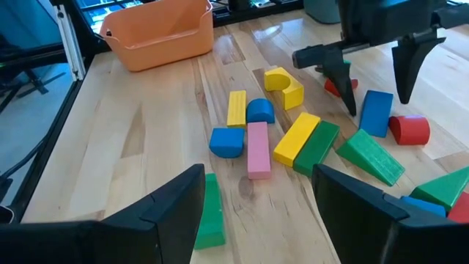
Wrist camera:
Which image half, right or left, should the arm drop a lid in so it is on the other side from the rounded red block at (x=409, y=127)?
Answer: left
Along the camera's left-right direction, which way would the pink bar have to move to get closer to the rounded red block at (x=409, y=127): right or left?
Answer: right
